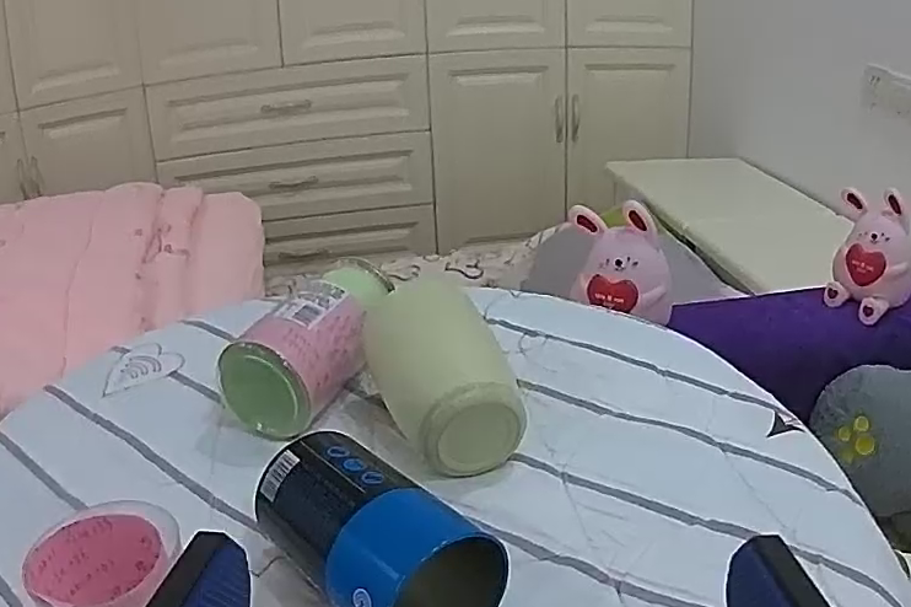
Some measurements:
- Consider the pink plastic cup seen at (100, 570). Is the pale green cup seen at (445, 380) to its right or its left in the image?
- Right.
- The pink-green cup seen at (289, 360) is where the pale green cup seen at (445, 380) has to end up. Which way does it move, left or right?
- Left.
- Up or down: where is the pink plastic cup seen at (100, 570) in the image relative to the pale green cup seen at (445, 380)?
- Down.
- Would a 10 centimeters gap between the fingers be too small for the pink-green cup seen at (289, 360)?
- Nope.
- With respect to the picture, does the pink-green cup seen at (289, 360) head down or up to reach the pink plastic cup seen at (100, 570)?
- Down.
